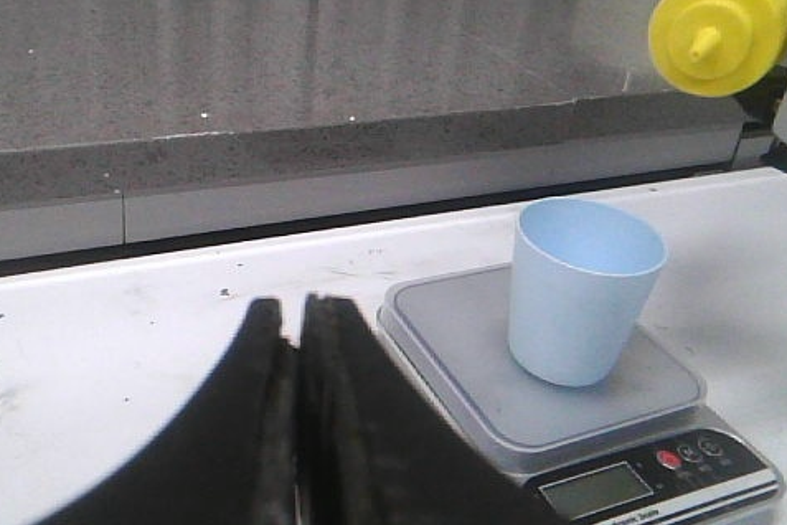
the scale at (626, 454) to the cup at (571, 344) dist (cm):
6.4
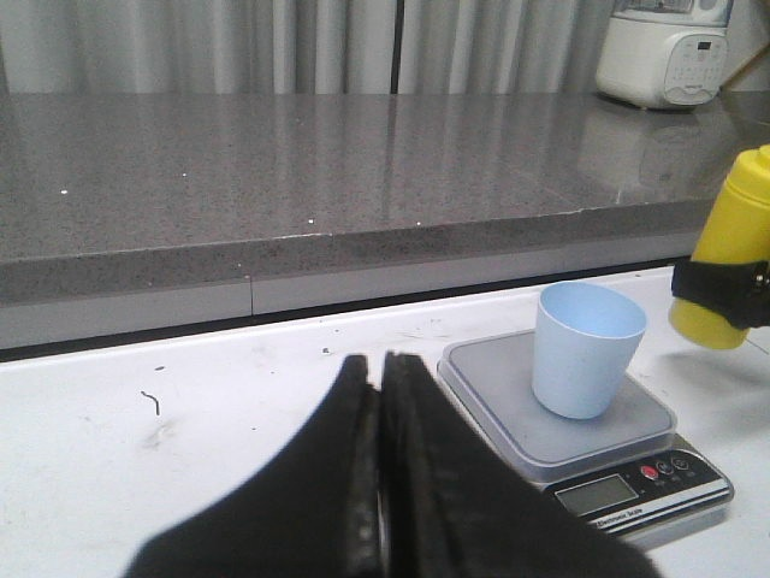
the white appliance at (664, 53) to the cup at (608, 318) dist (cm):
89.2
